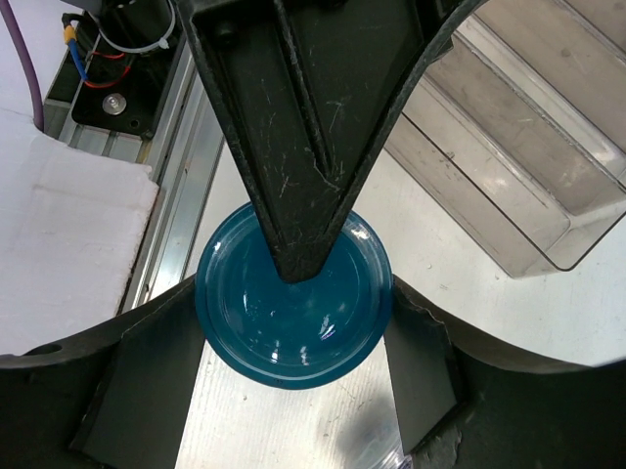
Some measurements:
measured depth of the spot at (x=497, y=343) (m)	0.083
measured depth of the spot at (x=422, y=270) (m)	0.309
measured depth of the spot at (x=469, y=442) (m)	0.070
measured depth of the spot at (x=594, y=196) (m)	0.286
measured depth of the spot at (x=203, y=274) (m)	0.121
